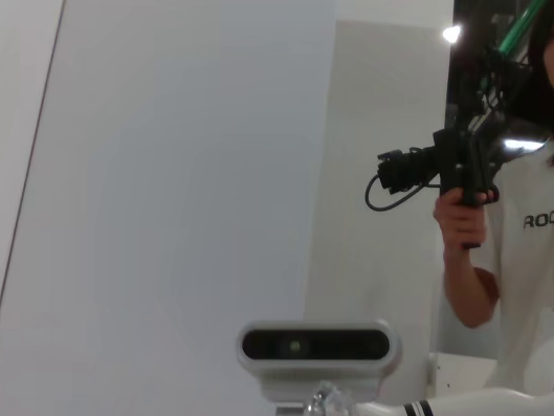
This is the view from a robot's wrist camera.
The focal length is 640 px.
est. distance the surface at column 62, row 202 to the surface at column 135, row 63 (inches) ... 8.8
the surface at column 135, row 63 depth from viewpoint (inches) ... 36.1
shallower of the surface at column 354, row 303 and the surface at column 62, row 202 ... surface at column 62, row 202
